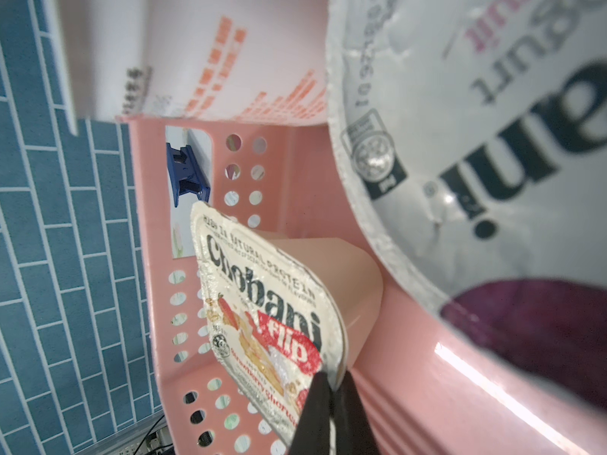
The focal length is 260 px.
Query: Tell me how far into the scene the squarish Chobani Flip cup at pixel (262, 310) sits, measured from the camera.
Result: 105 mm.
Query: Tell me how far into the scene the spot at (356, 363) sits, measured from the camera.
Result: 140 mm.
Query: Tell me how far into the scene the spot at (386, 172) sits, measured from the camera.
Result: 49 mm.
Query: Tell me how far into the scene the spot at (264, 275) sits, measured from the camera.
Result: 98 mm.
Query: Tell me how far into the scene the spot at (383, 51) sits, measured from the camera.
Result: 47 mm.
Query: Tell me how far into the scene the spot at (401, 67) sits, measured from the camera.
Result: 46 mm.
